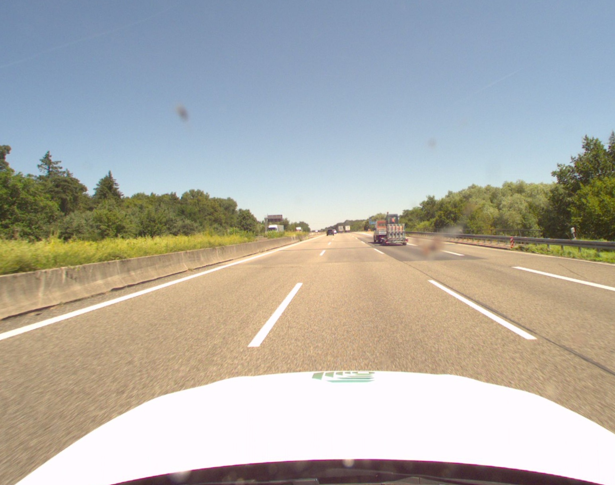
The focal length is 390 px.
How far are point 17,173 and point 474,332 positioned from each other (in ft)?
259

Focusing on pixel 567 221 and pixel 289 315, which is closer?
pixel 289 315

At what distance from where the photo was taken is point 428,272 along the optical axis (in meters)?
12.6

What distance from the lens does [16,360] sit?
5068 millimetres

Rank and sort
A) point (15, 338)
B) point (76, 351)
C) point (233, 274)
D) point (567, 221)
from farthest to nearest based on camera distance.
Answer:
point (567, 221), point (233, 274), point (15, 338), point (76, 351)

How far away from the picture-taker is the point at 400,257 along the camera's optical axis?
19332 mm

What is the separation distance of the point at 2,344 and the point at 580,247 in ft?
75.8

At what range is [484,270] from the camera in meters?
12.7

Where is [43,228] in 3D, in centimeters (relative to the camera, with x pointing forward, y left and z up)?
(6221, 3988, 218)

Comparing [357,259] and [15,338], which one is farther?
[357,259]

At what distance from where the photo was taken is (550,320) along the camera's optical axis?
5.95 m

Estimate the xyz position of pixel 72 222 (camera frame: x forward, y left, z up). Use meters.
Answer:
(62.33, 35.70, 3.11)

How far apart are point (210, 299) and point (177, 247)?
23.9 feet

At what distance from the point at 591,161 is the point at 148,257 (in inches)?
1090

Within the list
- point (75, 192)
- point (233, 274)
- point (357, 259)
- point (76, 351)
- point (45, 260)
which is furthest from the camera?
point (75, 192)

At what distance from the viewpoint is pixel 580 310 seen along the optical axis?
21.3 ft

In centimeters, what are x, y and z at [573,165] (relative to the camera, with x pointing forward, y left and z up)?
(2617, -1926, 551)

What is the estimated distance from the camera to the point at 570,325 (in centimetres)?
560

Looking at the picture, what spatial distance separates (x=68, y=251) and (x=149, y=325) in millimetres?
4326

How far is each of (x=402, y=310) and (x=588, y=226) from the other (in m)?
21.9

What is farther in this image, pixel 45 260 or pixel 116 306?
pixel 45 260

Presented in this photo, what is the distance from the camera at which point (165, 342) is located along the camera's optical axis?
18.5ft

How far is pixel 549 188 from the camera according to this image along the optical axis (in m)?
28.0
